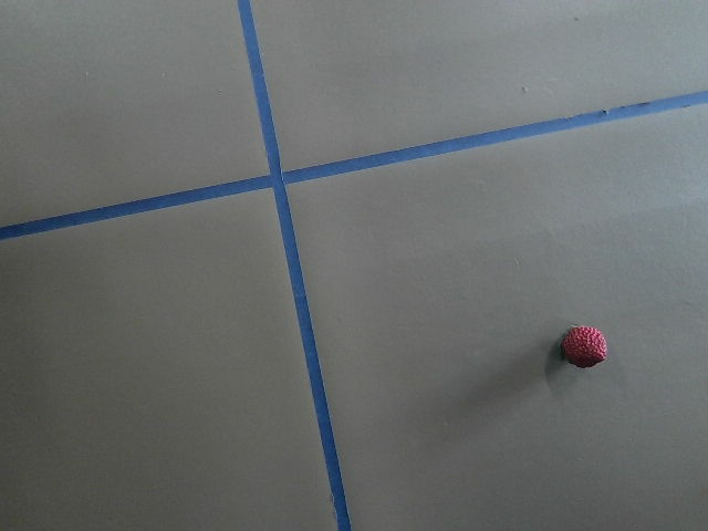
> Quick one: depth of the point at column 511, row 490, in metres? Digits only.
0.394
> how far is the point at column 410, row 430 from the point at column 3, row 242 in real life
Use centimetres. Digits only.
35.0
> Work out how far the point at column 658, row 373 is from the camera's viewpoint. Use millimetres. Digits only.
397
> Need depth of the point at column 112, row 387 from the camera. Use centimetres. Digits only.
39.7
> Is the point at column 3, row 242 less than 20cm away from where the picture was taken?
No.
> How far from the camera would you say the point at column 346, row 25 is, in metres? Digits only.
0.408
